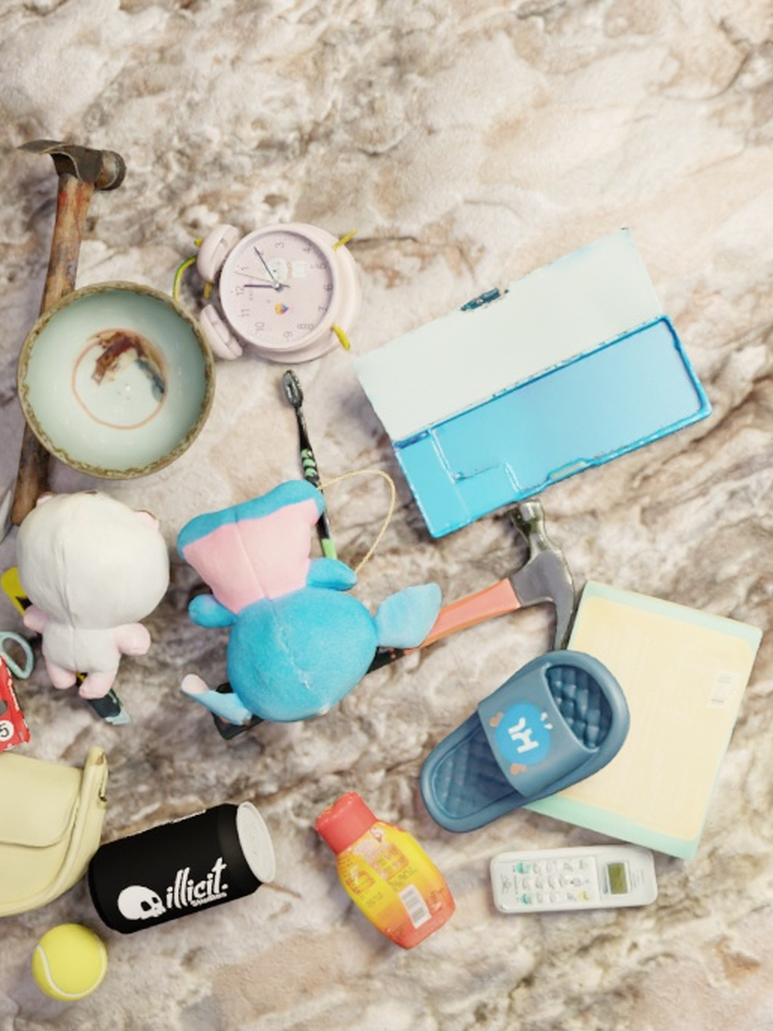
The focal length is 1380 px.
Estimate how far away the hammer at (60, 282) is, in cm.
117.2
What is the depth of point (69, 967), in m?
1.18
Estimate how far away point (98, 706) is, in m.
1.21
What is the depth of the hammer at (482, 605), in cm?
115.9
